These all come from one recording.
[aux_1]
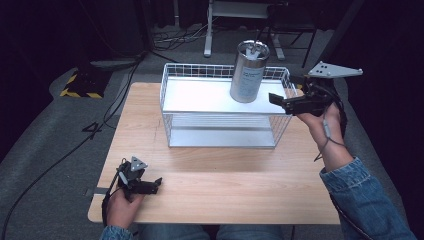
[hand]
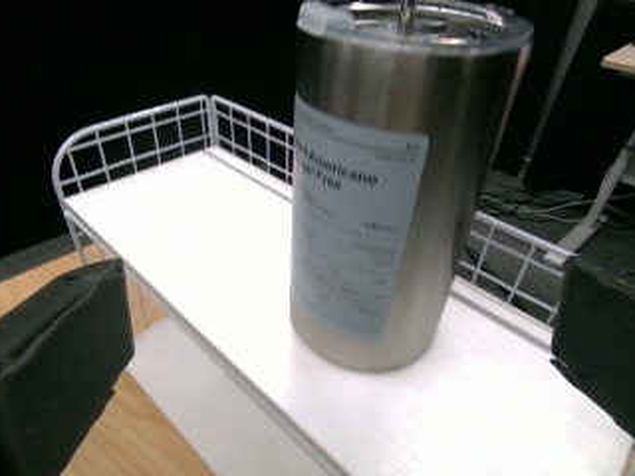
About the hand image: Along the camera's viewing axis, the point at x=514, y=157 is 215.9cm out.
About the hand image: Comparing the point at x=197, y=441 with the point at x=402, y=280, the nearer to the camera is the point at x=402, y=280.
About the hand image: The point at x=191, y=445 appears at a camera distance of 38.3cm.
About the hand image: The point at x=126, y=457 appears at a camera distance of 37.9cm.
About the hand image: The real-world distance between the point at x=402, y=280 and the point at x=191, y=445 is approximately 30.5cm.
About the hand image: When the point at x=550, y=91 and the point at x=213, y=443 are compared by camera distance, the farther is the point at x=550, y=91.
